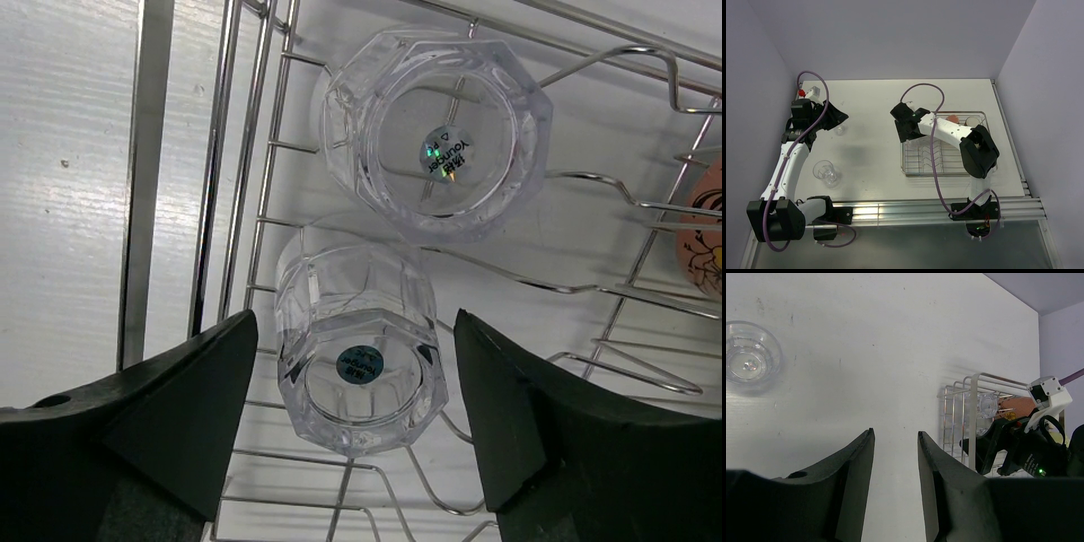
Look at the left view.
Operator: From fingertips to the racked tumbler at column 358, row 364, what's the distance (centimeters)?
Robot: 3.0
